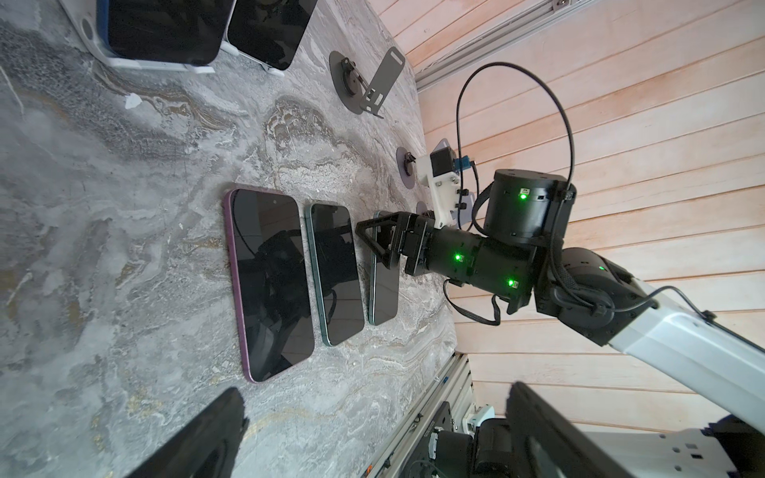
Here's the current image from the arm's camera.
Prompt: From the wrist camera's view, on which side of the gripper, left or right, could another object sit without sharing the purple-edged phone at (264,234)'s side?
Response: right

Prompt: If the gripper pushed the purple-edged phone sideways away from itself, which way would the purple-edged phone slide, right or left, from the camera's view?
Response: left

